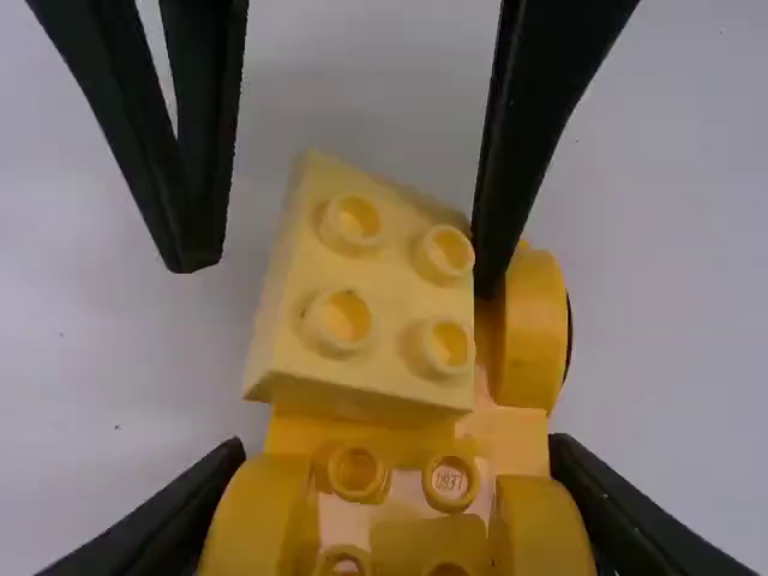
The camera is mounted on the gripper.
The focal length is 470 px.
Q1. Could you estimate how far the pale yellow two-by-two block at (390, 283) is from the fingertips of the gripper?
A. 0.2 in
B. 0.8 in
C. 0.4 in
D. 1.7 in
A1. D

